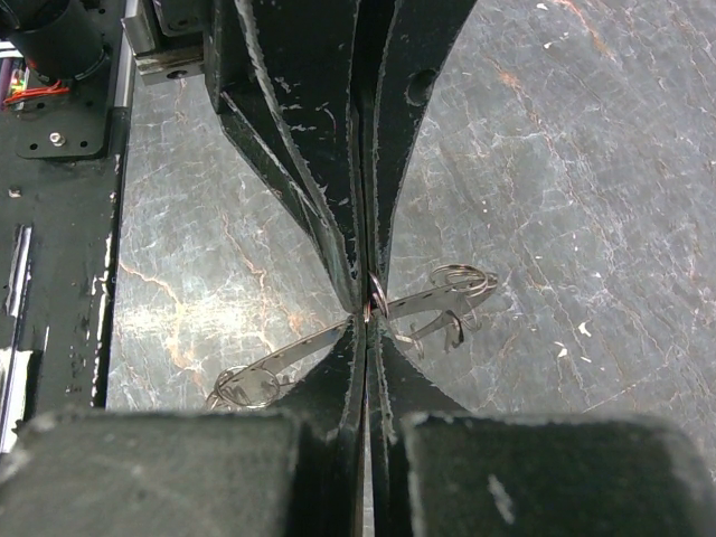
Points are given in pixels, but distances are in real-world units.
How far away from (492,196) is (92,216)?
321 mm

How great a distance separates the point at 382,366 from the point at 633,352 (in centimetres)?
32.3

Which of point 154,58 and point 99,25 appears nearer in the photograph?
point 154,58

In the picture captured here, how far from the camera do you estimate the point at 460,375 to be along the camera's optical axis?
34.7cm

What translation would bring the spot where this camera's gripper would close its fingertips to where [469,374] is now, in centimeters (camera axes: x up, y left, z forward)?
(-5.9, -7.8, 19.8)

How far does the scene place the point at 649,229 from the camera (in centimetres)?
38.3

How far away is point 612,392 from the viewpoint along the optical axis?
0.34 meters

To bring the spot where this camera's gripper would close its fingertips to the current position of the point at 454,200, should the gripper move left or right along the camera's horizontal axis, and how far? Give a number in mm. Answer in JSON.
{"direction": "right", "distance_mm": 76}

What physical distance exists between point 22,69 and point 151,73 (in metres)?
0.40

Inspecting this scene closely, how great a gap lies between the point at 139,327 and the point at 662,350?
0.39 m

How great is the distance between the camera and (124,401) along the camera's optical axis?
34.3cm

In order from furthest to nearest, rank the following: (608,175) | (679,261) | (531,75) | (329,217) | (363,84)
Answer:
(531,75), (608,175), (679,261), (329,217), (363,84)

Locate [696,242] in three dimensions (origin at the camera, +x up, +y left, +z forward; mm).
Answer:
(21, -273, 379)

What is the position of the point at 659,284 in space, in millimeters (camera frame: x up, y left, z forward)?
(-13, -235, 368)

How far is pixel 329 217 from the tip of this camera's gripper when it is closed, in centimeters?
3.9

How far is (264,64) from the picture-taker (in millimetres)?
87

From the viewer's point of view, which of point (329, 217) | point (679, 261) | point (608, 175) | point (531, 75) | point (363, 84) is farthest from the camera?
point (531, 75)

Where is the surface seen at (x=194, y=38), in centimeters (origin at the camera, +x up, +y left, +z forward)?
(6.5, 4.6, 13.7)

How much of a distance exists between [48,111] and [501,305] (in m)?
0.40

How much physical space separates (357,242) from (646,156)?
37.5cm

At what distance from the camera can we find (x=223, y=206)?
39.1cm

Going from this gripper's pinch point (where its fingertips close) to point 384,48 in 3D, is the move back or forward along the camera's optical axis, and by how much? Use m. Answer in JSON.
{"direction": "back", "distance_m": 0.053}

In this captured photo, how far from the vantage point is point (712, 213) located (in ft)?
1.27

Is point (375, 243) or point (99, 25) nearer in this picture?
point (375, 243)

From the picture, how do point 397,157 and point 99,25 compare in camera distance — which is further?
point 99,25

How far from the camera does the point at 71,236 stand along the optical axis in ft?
1.25

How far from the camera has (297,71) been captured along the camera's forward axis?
91 millimetres
